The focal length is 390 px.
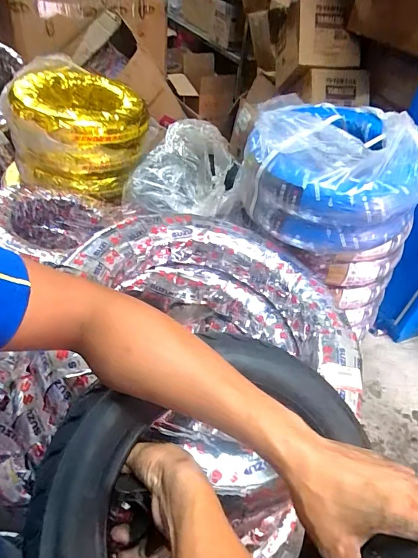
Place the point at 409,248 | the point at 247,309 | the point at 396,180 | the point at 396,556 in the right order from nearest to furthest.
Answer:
1. the point at 396,556
2. the point at 396,180
3. the point at 247,309
4. the point at 409,248

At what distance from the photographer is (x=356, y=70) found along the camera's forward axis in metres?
1.553

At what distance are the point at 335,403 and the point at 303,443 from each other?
13.7 centimetres

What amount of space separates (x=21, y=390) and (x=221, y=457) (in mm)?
324

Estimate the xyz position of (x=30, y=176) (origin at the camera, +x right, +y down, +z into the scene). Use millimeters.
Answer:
(-532, -306, 1150)

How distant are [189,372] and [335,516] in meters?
0.170

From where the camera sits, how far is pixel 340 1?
1.334 metres

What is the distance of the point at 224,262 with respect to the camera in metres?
0.831

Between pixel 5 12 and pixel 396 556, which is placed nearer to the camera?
pixel 396 556

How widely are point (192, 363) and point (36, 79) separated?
1.107m

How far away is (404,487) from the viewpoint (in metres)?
0.320

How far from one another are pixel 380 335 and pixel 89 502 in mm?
1492

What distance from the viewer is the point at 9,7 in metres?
1.491

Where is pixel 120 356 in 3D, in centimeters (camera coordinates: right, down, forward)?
(-8.5, 7.5, 37.3)

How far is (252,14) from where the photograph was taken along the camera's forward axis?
5.807 ft

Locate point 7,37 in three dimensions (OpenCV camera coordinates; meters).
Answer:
(-0.841, -1.009, 1.616)

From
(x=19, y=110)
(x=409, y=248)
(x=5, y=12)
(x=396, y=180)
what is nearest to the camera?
(x=396, y=180)

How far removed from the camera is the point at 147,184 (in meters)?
1.072

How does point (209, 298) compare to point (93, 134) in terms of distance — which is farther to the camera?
point (93, 134)

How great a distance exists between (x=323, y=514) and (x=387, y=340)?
56.51 inches

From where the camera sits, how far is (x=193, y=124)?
1.115 meters

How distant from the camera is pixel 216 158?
110.2 cm

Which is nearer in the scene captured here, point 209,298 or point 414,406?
point 209,298
